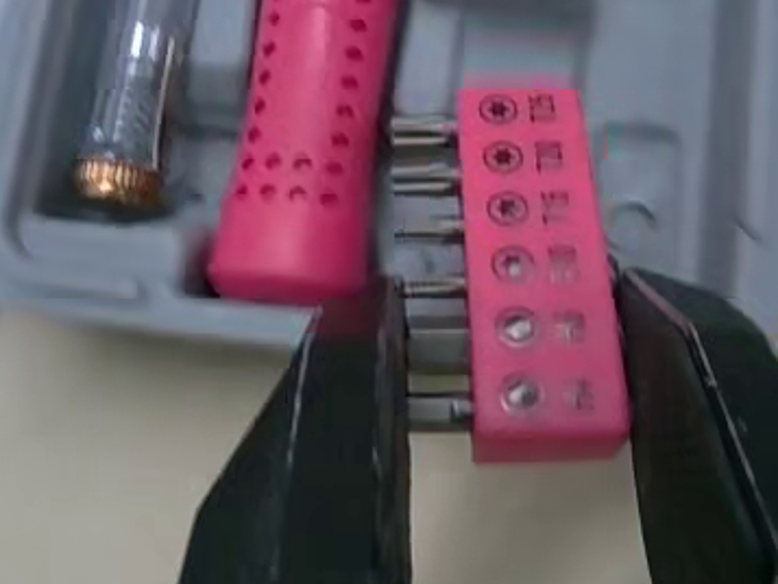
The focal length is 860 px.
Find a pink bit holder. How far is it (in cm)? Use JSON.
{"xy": [519, 177], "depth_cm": 10.8}
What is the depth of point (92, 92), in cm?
13.6
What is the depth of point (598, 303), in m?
0.095
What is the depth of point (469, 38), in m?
0.137
